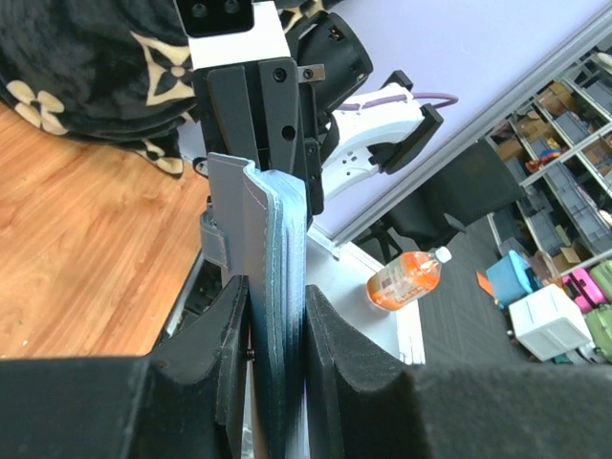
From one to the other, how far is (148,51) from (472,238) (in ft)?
14.892

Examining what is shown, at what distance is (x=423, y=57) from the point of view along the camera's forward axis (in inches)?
29.40

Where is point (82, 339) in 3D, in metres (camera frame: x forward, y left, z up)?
(0.503, 0.284, -0.140)

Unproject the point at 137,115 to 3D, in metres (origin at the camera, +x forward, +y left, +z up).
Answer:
(0.659, 0.276, 0.186)

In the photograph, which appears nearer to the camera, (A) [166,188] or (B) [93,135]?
(B) [93,135]

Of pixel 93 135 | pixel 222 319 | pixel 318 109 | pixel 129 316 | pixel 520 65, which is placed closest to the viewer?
pixel 222 319

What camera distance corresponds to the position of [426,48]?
735 mm

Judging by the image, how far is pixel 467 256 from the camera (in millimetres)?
4166

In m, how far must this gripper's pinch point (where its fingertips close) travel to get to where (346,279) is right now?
0.840

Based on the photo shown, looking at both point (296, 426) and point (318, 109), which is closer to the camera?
point (296, 426)

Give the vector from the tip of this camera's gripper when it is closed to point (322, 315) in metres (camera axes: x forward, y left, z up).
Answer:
(-0.040, -0.014, -0.002)

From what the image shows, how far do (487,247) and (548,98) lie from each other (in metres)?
2.585

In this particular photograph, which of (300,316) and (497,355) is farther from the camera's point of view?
(497,355)

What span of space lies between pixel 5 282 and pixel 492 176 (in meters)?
2.602

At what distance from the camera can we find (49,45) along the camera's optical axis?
0.567 metres

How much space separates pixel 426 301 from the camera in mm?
3072

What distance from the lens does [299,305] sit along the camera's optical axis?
0.108 m

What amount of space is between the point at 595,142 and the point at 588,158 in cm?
20.1

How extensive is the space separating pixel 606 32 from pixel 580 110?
18.523 ft

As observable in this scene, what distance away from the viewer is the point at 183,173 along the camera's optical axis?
79.2cm

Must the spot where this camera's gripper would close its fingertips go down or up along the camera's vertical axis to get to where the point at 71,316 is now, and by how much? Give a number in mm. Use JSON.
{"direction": "down", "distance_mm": 91}

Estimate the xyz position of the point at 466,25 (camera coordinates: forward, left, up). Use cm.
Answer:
(70.7, -26.7, 34.2)

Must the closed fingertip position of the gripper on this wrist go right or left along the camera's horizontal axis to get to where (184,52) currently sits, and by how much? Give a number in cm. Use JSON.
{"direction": "left", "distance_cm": 16.7}

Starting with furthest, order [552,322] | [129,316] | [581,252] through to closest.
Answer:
[581,252] → [552,322] → [129,316]

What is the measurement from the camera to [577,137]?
506.5 centimetres

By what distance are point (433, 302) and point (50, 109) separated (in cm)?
294.3

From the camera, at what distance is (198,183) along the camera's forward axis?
82.8 centimetres
